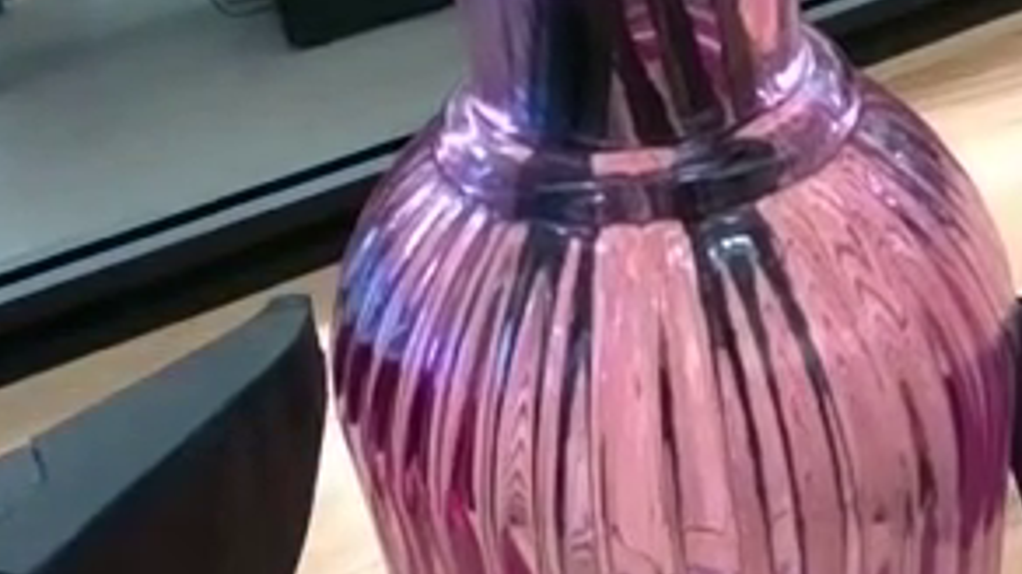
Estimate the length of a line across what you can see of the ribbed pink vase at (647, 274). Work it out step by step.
Actual size ≈ 6.0 cm
Opposite edges: (341, 274), (1009, 274)
Size in pixels = 1009 − 341 = 668 px
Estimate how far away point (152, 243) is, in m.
0.259
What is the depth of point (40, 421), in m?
0.235
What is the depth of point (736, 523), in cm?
8.6
